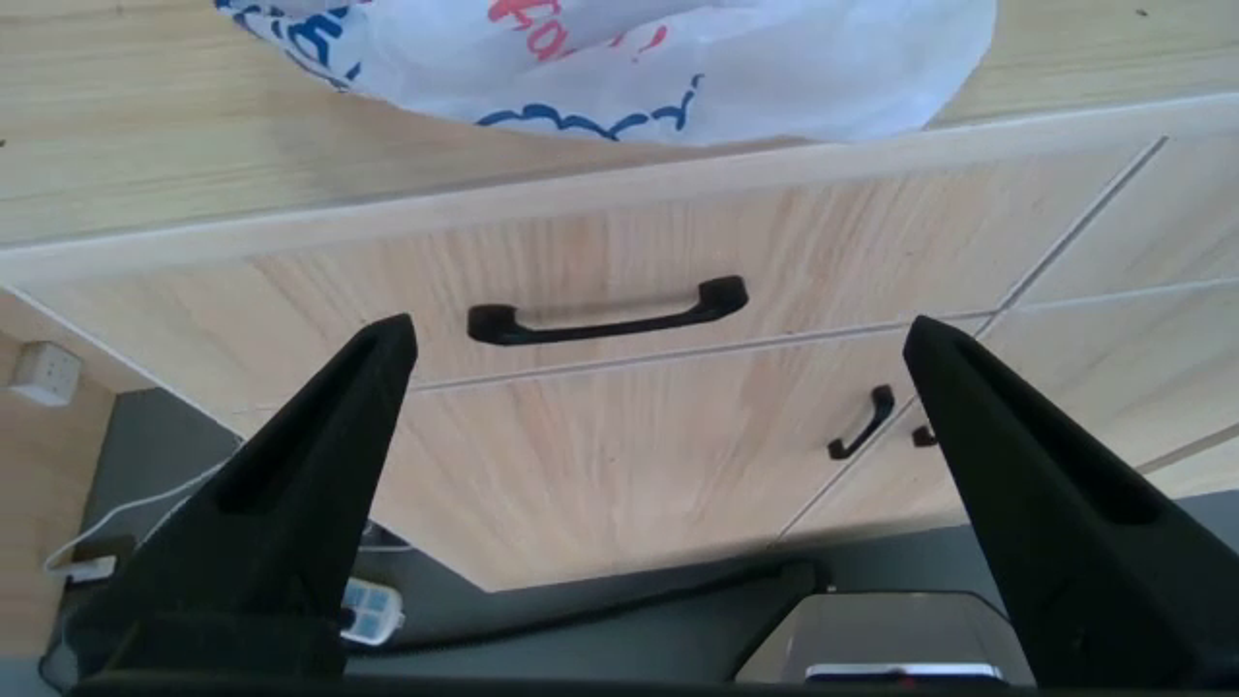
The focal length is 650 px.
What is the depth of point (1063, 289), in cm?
35.6
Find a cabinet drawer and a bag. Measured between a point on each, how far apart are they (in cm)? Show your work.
Cabinet drawer: at (854, 252), depth: about 29.5 cm
Bag: at (651, 70), depth: about 17.6 cm
Gap in the image plane: about 10.2 cm
Depth gap = 29.5 - 17.6 = 11.9 cm
Distance = sqrt(gap in the image plane^2 + depth gap^2) = sqrt(10.2^2 + 11.9^2) = 15.7 cm
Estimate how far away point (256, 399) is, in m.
0.339
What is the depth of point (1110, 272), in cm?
34.6
